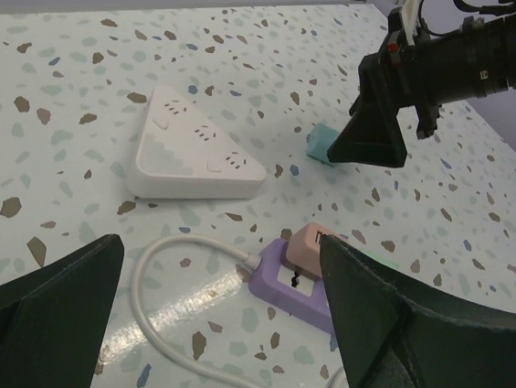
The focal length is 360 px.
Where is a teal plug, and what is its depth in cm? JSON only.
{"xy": [321, 137], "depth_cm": 42.8}
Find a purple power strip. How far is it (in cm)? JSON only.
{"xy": [311, 309], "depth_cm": 30.3}
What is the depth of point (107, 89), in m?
0.389
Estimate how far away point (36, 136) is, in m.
0.329
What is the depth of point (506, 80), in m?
0.267
